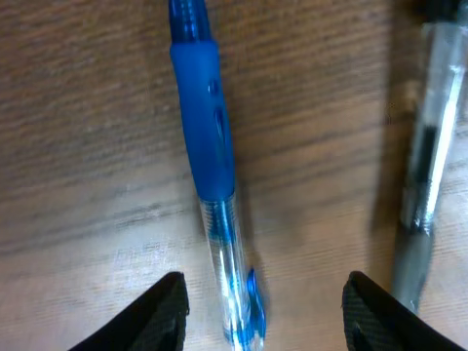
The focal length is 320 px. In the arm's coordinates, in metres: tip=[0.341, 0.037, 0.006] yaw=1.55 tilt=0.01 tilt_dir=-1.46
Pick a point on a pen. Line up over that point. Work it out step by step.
Pen: pixel (195, 47)
Going straight down, the gripper lands at: (268, 254)
Error right in the picture: about -0.017 m
Error up in the picture: about 0.067 m
Picture right, in the arm's axes = (cos(yaw), sin(yaw)) = (cos(1.55), sin(1.55)) = (0.021, 1.000)
Picture up, in the arm's axes = (-sin(yaw), cos(yaw)) = (-1.000, 0.021)
Move = error right * picture right + error up * picture up = -0.017 * (0.021, 1.000) + 0.067 * (-1.000, 0.021) = (-0.067, -0.016) m
New position = tip + move = (0.341, 0.037) + (-0.067, -0.016) = (0.274, 0.021) m
Length of the move = sqrt((-0.067)^2 + (-0.016)^2) = 0.069 m
Already lined up (within 0.02 m)? 0.069 >= 0.02, so no
